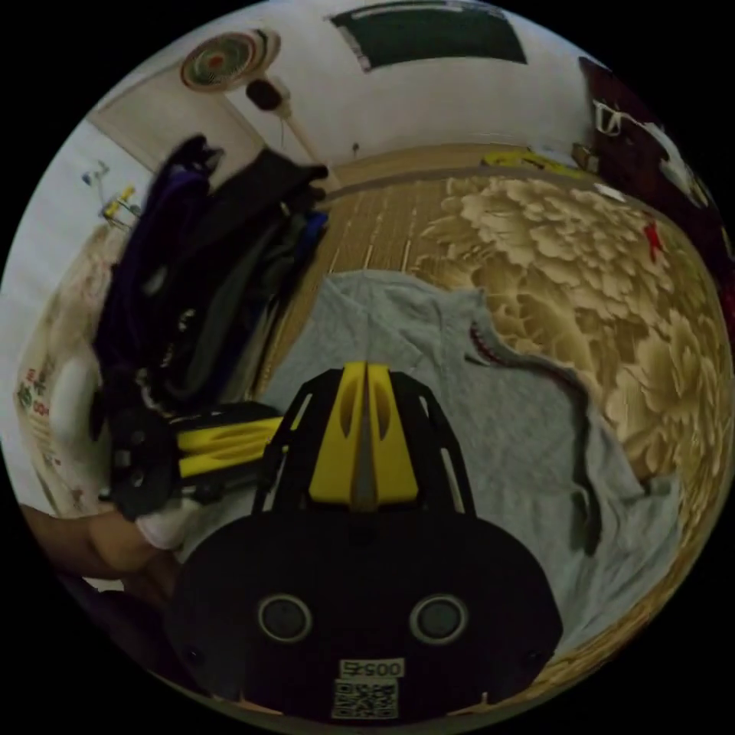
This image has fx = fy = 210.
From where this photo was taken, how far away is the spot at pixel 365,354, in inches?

The depth is 10.6 inches.

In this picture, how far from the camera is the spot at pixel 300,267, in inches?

Somewhere near 15.6 inches.

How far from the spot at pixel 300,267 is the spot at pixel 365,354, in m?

Just about 0.266 meters.

